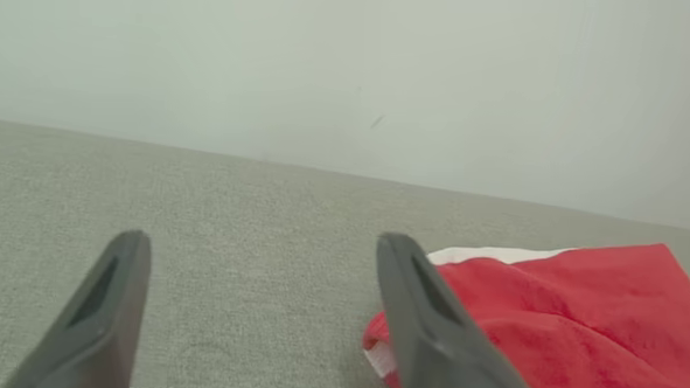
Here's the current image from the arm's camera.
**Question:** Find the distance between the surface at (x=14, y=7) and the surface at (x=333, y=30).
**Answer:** 0.323 m

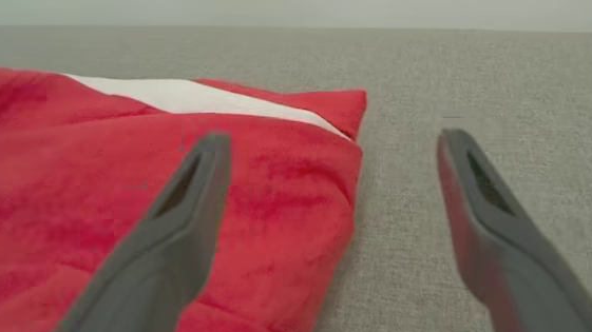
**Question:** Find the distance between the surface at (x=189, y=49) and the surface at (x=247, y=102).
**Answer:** 0.205 m

